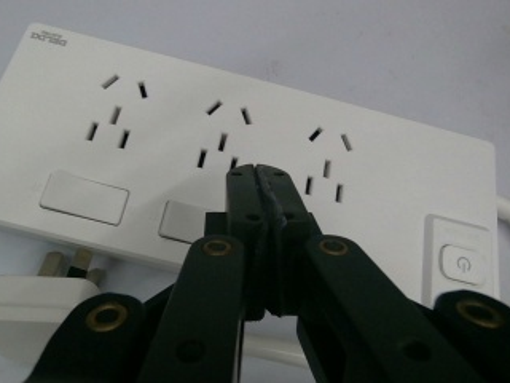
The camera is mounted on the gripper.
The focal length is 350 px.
(1) Moving the plug the least distance sideways to touch a side border, which border, right or left, would it touch?
Solution: left
(2) To tow the power button at pixel (462, 262) farther from the plug, which way should the robot drag it, right or left?
Solution: right
(3) To centre the power strip by extending the frame, which side should I extend, left or right?
Solution: left
(4) Suppose the planner flips the frame vertically. Which side, right or left, holds the power button at pixel (462, 262)?
Solution: right
